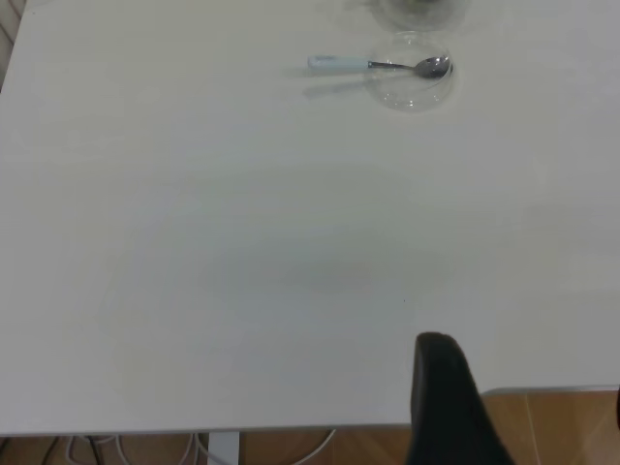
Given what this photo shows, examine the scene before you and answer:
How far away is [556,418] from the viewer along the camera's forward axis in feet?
4.39

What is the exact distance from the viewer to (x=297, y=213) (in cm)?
51.9

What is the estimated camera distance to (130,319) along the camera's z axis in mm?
478

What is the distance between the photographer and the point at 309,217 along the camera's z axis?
0.52 metres

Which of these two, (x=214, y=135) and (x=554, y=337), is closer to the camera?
(x=554, y=337)

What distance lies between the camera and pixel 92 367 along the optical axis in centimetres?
46.1

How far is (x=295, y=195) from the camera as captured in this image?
0.53m

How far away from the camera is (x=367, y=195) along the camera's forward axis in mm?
526

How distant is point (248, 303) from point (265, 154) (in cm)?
14.6

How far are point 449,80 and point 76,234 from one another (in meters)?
0.37

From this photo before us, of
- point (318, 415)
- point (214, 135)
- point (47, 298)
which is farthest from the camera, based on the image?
point (214, 135)

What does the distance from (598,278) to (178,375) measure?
0.34 m

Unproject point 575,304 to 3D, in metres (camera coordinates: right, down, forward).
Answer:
(0.207, 0.052, 0.478)

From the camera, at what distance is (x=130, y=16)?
623mm

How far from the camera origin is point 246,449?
1.28 meters

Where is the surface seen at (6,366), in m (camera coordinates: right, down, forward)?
(-0.239, 0.099, 0.463)

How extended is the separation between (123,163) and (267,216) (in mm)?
145

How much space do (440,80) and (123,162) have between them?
309 mm

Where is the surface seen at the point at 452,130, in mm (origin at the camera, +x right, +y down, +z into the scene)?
(127, -102, 554)

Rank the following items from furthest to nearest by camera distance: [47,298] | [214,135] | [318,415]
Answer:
[214,135], [47,298], [318,415]

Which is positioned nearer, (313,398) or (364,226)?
(313,398)

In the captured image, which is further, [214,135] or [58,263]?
[214,135]

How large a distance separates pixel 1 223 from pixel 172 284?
0.542ft
